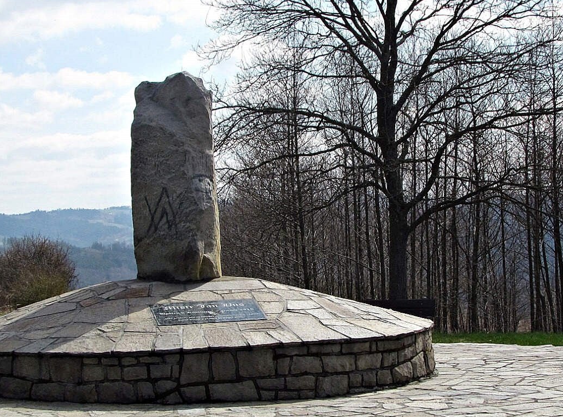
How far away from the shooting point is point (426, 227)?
21.8 m

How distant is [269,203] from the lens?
19.2 meters

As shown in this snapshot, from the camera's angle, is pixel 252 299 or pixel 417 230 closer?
pixel 252 299

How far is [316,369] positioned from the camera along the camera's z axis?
7572 millimetres

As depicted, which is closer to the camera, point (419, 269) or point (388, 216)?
point (388, 216)

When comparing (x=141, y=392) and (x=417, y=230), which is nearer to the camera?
(x=141, y=392)

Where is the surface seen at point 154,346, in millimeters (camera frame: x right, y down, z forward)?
(-1260, 1386, 7446)

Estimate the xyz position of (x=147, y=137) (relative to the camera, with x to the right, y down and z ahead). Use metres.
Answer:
(-1.63, -0.86, 9.32)

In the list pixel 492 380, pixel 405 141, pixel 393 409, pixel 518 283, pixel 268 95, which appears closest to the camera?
pixel 393 409

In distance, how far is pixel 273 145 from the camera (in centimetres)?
1869

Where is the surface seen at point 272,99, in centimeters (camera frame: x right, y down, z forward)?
(-21, -290, 2002)

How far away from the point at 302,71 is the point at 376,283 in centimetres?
1312

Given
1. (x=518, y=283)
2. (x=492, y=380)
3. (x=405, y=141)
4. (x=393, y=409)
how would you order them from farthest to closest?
1. (x=518, y=283)
2. (x=405, y=141)
3. (x=492, y=380)
4. (x=393, y=409)

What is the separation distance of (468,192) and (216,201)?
968 centimetres

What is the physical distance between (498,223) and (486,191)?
24.2 ft

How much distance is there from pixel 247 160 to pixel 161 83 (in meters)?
9.20

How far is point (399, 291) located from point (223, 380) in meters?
9.75

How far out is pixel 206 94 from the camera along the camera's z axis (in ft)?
31.9

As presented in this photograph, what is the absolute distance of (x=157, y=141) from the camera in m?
9.28

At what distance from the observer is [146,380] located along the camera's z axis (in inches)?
291

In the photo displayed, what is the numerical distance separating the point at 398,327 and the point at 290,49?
32.1ft

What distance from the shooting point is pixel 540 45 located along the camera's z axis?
1524 centimetres

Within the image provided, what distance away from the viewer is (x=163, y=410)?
700cm
